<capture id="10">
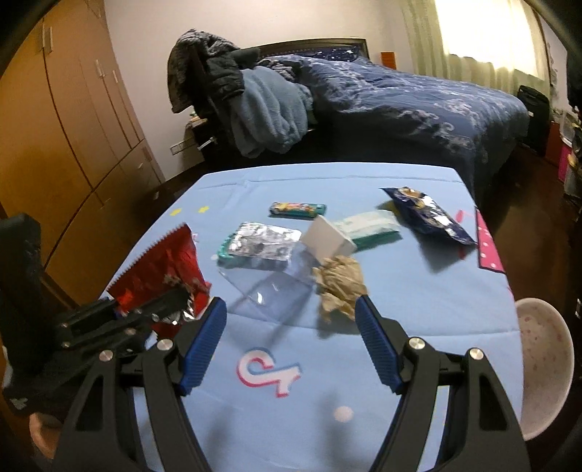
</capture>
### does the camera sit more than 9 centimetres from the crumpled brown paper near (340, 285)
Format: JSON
{"estimate": true}

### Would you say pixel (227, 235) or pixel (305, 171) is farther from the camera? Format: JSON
{"estimate": "pixel (305, 171)"}

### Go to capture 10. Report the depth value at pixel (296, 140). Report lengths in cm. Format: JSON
{"estimate_cm": 77}

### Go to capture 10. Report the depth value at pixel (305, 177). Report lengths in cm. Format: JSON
{"estimate_cm": 39}

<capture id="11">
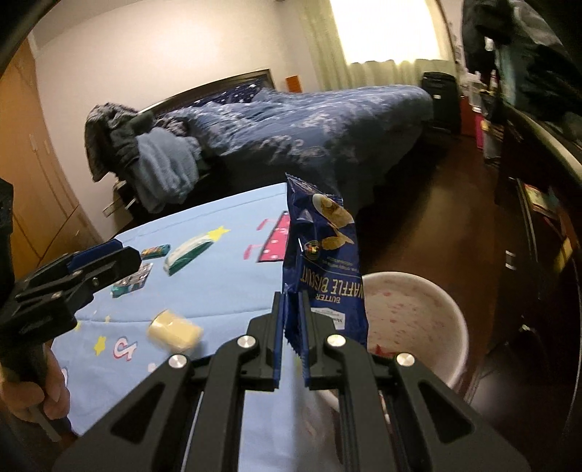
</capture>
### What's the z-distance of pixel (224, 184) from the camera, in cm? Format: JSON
{"estimate_cm": 101}

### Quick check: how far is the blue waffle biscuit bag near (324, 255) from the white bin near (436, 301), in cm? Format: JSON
{"estimate_cm": 25}

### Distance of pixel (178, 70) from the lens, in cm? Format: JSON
{"estimate_cm": 171}

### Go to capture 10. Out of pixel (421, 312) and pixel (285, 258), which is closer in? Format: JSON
{"estimate": "pixel (421, 312)"}

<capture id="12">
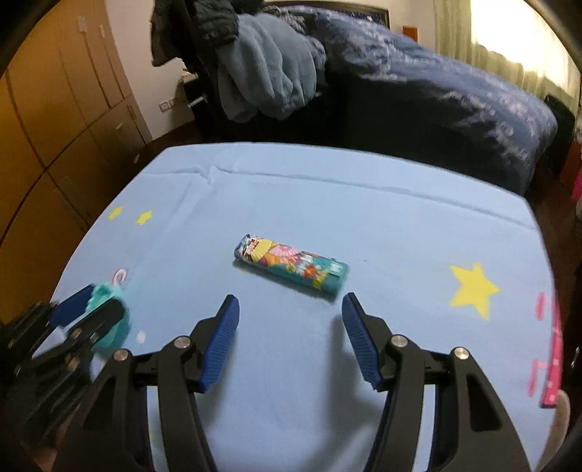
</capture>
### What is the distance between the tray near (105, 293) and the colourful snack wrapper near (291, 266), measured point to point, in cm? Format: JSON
{"estimate_cm": 15}

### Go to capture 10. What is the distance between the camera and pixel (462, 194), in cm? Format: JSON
{"estimate_cm": 27}

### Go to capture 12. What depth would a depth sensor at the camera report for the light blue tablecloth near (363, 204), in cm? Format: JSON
{"estimate_cm": 18}

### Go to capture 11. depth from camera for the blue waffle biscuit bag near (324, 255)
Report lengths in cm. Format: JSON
{"estimate_cm": 14}

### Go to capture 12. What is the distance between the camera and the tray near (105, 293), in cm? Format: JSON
{"estimate_cm": 13}

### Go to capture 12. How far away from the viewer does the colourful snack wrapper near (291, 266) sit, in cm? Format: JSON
{"estimate_cm": 14}

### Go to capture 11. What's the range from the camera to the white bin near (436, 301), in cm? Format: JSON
{"estimate_cm": 27}

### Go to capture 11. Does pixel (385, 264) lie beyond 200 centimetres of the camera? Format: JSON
{"estimate": false}

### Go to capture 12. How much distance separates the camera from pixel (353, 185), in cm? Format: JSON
{"estimate_cm": 20}

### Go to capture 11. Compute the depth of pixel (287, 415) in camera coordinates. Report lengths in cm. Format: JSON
{"estimate_cm": 14}

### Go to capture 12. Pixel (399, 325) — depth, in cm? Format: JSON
{"estimate_cm": 12}

